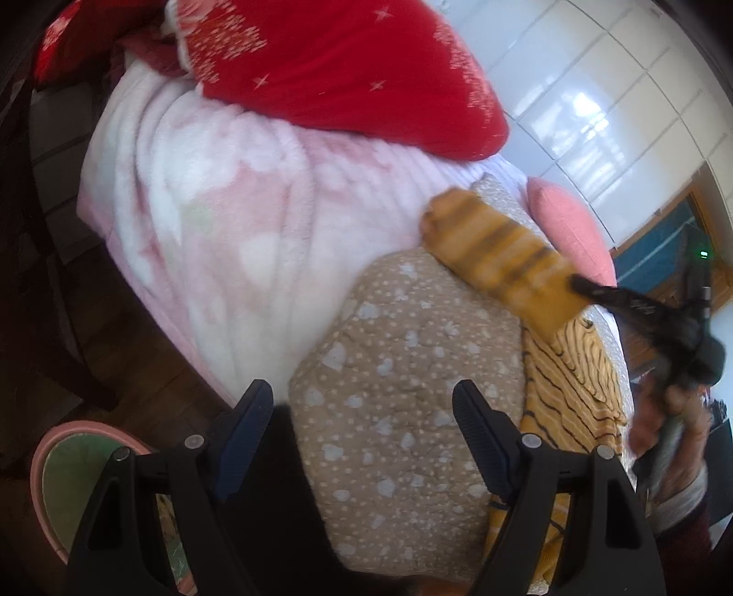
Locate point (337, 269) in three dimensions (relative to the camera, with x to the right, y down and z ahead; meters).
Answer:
(-0.017, -0.026, 0.193)

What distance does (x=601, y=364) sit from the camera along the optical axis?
0.382 metres

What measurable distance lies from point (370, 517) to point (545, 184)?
863 mm

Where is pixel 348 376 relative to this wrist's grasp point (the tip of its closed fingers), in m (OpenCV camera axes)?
(-0.009, 0.007, 0.037)

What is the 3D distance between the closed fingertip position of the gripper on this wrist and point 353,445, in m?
0.056

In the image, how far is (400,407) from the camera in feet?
0.576

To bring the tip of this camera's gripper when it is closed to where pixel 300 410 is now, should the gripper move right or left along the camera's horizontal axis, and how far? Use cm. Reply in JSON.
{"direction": "left", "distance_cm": 3.8}

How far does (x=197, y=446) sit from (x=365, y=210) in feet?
0.758

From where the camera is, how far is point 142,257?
0.229 m

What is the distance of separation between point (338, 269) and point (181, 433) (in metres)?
0.543

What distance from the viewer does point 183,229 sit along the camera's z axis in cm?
19.0

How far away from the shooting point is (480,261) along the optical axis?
23.9cm

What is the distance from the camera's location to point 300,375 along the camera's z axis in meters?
0.169

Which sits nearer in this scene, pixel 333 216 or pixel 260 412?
pixel 260 412

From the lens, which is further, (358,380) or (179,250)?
(179,250)

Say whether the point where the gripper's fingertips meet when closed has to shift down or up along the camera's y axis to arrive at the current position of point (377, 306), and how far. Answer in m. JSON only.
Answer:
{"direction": "up", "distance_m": 0.035}

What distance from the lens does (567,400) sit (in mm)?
269

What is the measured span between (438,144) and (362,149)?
0.500ft

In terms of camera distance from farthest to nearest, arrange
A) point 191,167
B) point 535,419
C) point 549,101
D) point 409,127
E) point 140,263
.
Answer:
1. point 549,101
2. point 409,127
3. point 140,263
4. point 535,419
5. point 191,167

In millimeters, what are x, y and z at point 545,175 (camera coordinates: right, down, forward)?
(1388, -998, 1640)

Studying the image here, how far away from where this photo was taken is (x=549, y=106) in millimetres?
1312

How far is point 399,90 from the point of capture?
0.265 metres

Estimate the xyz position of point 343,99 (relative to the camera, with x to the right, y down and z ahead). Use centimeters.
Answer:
(-2.2, -23.9, 25.9)

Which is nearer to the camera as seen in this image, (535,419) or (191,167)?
(191,167)

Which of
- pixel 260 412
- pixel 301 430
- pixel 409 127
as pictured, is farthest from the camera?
pixel 409 127

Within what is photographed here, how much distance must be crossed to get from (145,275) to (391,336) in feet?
0.877

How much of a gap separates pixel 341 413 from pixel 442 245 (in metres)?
0.175
